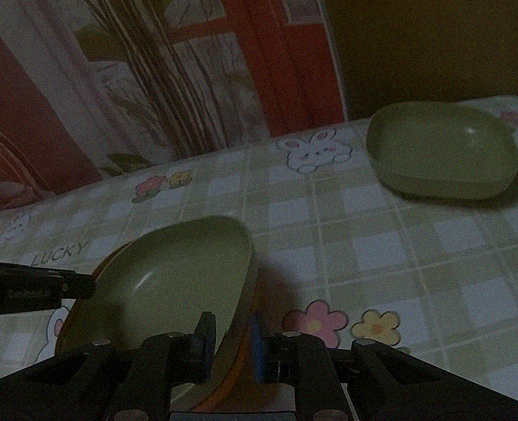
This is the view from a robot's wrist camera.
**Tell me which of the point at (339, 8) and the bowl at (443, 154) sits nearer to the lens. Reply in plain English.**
The bowl at (443, 154) is in front.

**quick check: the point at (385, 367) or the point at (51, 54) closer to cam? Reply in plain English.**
That would be the point at (385, 367).

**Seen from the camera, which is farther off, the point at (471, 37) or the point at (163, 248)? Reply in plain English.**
The point at (471, 37).

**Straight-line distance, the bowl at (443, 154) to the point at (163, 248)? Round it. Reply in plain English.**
It comes to 27 cm.

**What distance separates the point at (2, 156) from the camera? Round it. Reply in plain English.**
Approximately 46 cm.

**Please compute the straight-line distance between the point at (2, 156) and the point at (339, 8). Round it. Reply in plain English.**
57 cm or so.

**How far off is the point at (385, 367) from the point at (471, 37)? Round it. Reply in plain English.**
Approximately 48 cm.

